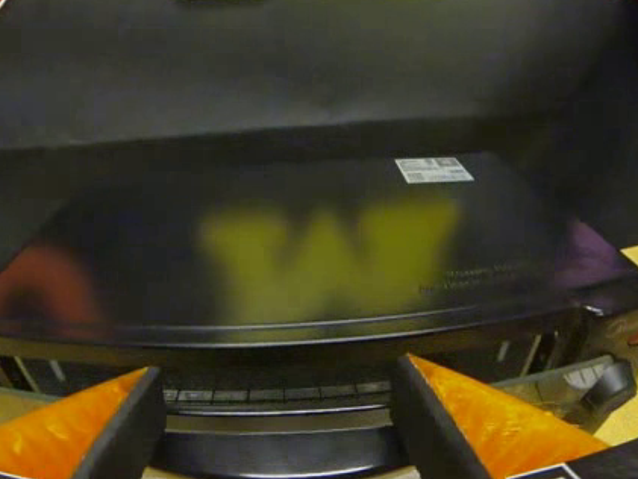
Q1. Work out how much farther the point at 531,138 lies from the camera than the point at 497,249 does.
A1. ~32.3 cm

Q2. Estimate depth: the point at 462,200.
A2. ~26.4 cm

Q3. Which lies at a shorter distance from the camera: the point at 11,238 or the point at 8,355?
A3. the point at 8,355

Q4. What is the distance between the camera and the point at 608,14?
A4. ~47.8 cm

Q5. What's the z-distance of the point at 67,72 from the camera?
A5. ~42.3 cm

